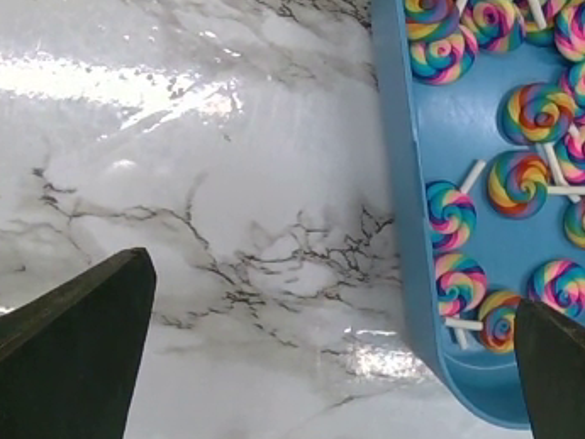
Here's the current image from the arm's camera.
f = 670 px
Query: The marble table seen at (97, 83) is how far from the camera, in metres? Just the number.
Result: 0.242
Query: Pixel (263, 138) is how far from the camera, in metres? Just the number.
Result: 0.251
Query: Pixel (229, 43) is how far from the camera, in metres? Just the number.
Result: 0.246
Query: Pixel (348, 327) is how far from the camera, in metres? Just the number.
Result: 0.262
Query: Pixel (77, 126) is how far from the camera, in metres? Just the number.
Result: 0.243
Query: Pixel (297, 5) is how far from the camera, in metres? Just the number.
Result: 0.248
